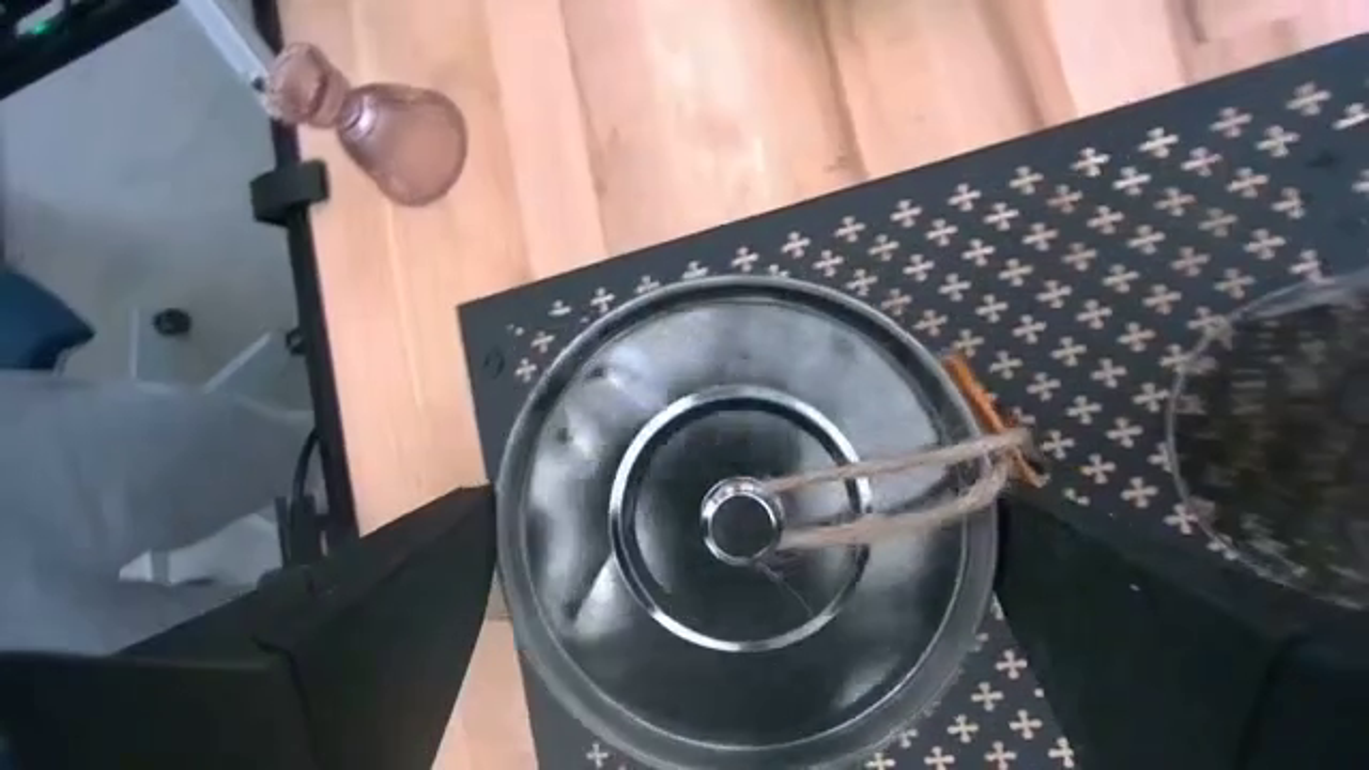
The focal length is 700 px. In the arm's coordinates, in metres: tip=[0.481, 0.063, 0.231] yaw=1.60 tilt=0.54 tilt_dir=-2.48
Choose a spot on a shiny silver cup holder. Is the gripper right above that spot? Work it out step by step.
Shiny silver cup holder: at (736, 514)
Going straight down, the gripper lands at: (744, 506)
Offset right in the image ≈ 0.000 m
Offset up in the image ≈ -0.001 m
Image right, in the arm's axes = (cos(yaw), sin(yaw)) = (cos(1.60), sin(1.60)) = (-0.029, 1.000)
Image up, in the arm's axes = (-sin(yaw), cos(yaw)) = (-1.000, -0.029)
Move = offset right · image right + offset up · image up = 0.000 · (-0.029, 1.000) + (-0.001) · (-1.000, -0.029) = (0.001, 0.000) m
Goal = tip + move = (0.481, 0.063) + (0.001, 0.000) = (0.482, 0.063) m
Length of the move = √(0.001² + 0.000²) = 0.001 m
Lined up (within 0.02 m)? 0.001 < 0.02, so yes
